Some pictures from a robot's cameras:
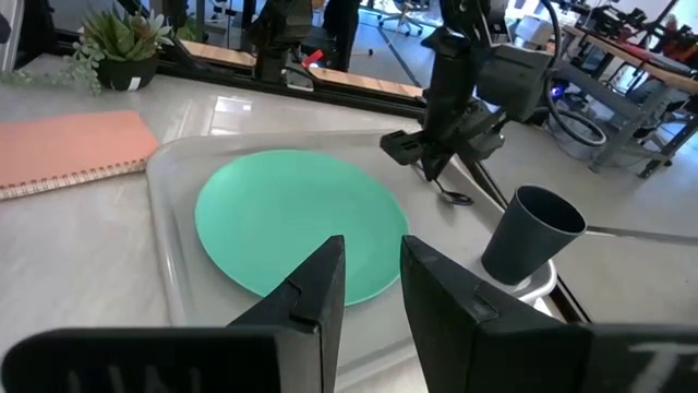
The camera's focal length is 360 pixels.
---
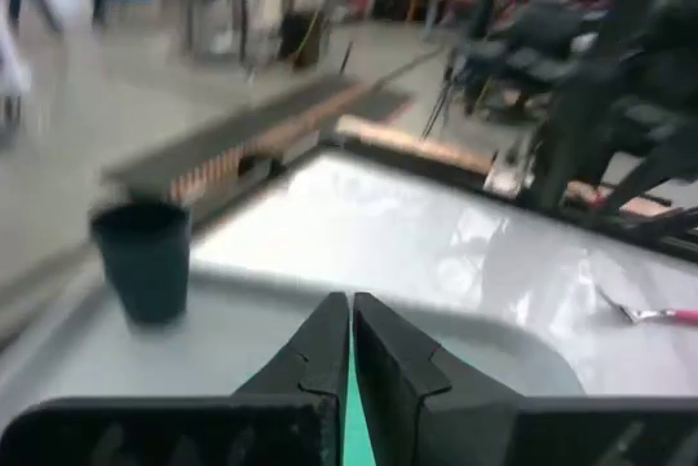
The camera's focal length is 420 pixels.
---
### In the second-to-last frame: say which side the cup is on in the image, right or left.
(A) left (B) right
B

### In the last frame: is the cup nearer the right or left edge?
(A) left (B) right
A

